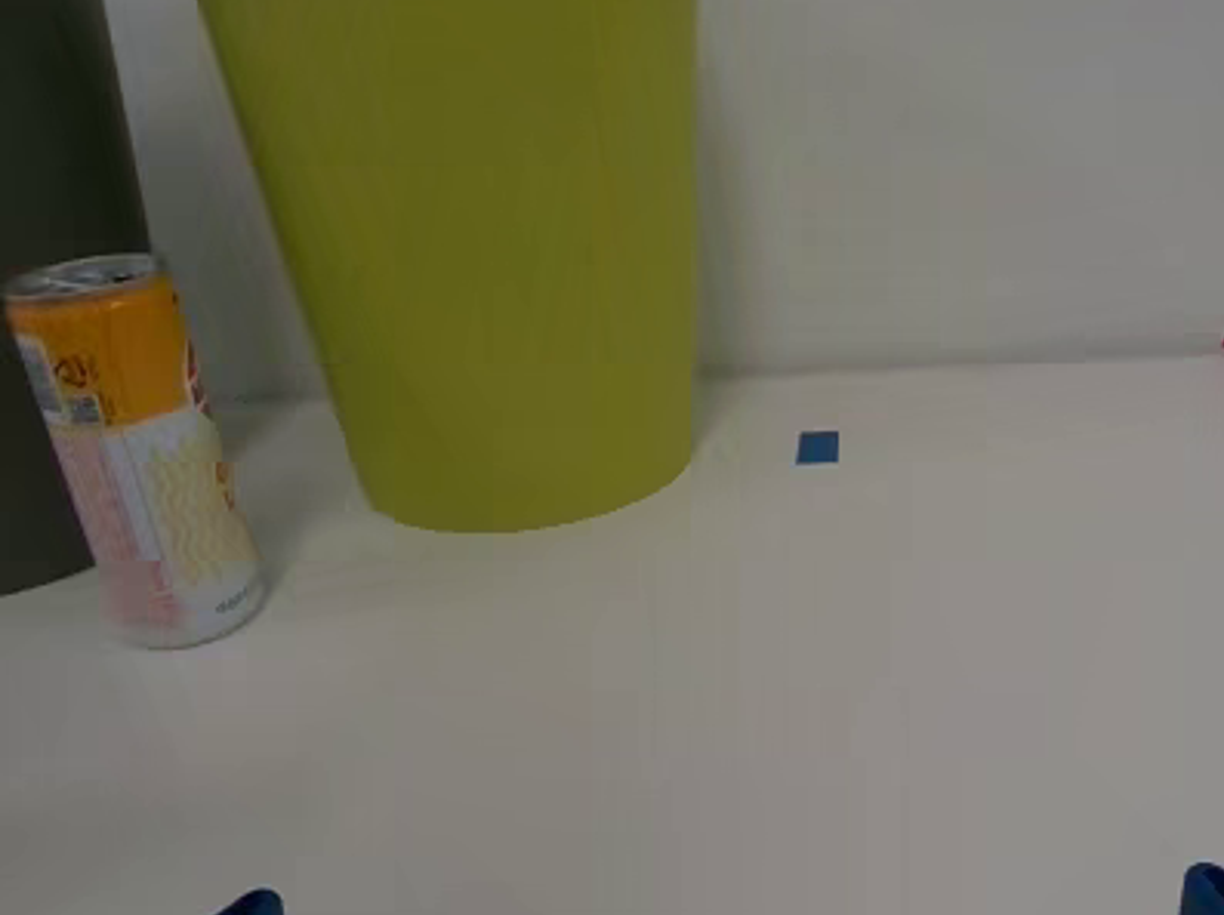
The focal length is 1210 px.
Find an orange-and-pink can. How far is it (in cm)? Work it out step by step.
Pixel: (134, 448)
Edges: (77, 263), (204, 643)
Size in pixels = sqrt((204 - 77)^2 + (643 - 263)^2) = 401 px
Actual size: about 14.0 cm
Depth = focal length * actual size / size in pixels = 1210 * 14.0 / 401 = 42.2 cm
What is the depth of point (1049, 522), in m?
0.485
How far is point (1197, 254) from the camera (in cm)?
62.9
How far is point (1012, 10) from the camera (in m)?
0.573
